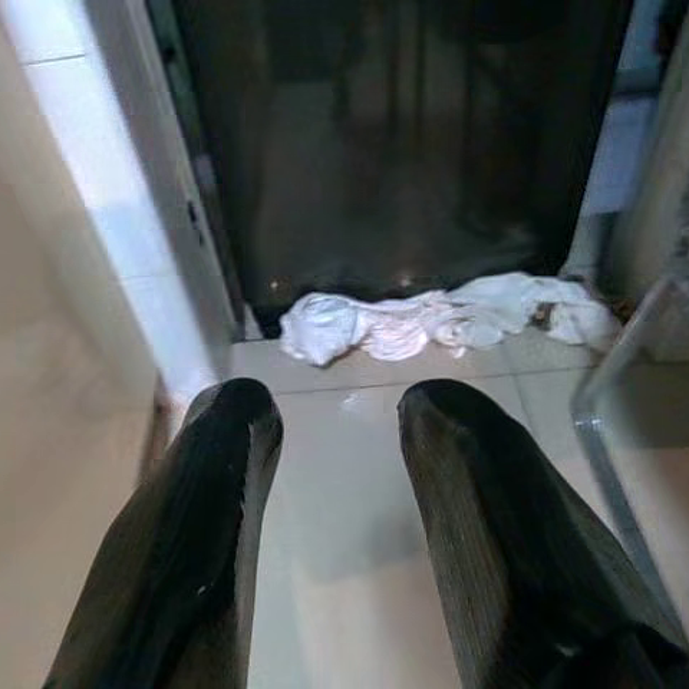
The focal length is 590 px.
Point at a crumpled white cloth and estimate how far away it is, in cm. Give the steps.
Position in the image: (421, 320)
Opposite edges: (282, 329), (606, 306)
Size in the image = sqrt((606 - 282)**2 + (329 - 306)**2) = 325 px
Actual size ~ 54.6 cm
Depth = focal length * actual size / size in the image = 590 * 54.6 / 325 = 99.1 cm
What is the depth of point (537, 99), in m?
0.874
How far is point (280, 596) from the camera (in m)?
0.793
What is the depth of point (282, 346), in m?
1.024
